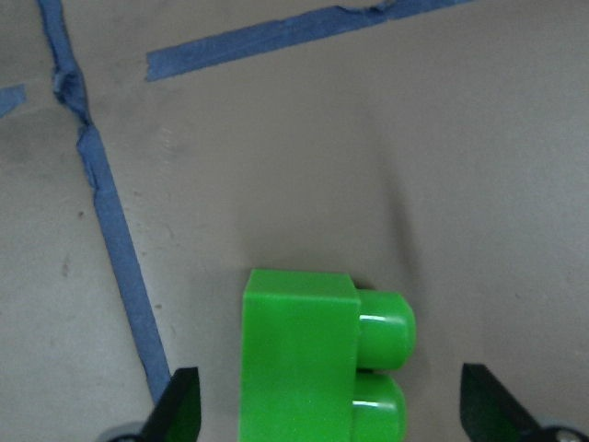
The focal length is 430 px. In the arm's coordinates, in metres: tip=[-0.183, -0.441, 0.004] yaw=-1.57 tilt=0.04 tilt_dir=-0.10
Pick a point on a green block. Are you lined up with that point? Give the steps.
Green block: at (316, 329)
Where the gripper would land: (327, 375)
Gap right in the image ≈ -0.005 m
Gap up in the image ≈ 0.025 m
Image right, in the arm's axes = (cos(yaw), sin(yaw)) = (cos(-1.57), sin(-1.57)) = (0.001, -1.000)
Image up, in the arm's axes = (-sin(yaw), cos(yaw)) = (1.000, 0.001)
Move = gap right × image right + gap up × image up = -0.005 × (0.001, -1.000) + 0.025 × (1.000, 0.001) = (0.025, 0.005) m
New position = tip + move = (-0.183, -0.441) + (0.025, 0.005) = (-0.158, -0.436) m
Length of the move = √(0.025² + 0.005²) = 0.025 m
Lined up (within 0.02 m)? 0.025 ≥ 0.02, so no
